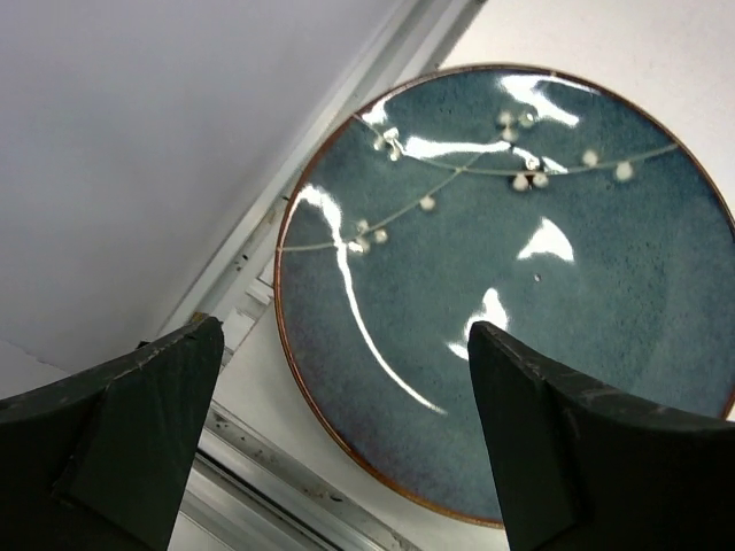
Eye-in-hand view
Is pixel (417, 123) nearer to the point the photo was taken from than pixel (72, 227)? Answer in JSON. Answer: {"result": false}
Tell me the distance from the viewpoint to pixel (43, 393). [m] Answer in JSON. Answer: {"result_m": 0.085}
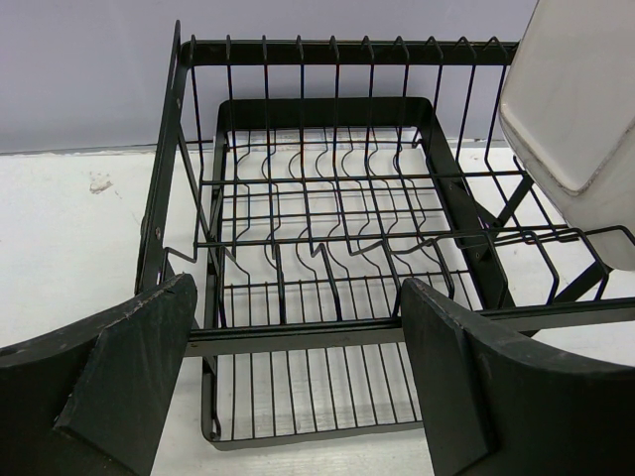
Is pixel (167, 365) nearer to the point the photo was taken from than pixel (506, 390)? Answer in JSON. Answer: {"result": false}
Tell me the distance from the viewpoint to pixel (128, 366). [m] Answer in JSON. Answer: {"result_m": 0.097}
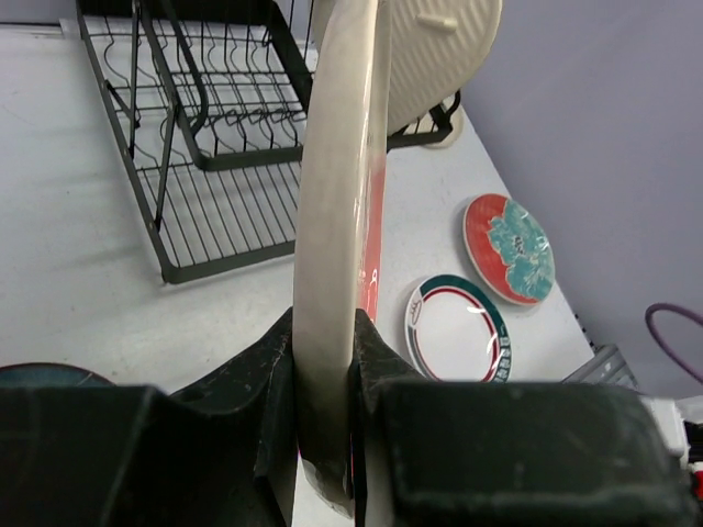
Is pixel (642, 31) nearer to the point the photo was taken from than pixel (187, 225)? Answer in JSON. Answer: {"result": false}
Tell me the distance from the viewpoint to pixel (515, 114). [m] Answer in JSON. Answer: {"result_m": 0.866}
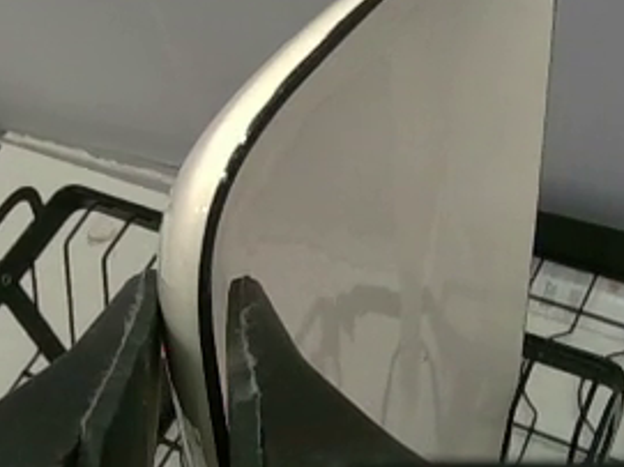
Is pixel (231, 58) nearer to the point the photo was taken from than pixel (466, 79)? Answer in JSON. Answer: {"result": false}
Tell me the distance from the viewpoint to pixel (512, 3). [m] Answer in JSON. Answer: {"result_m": 0.208}
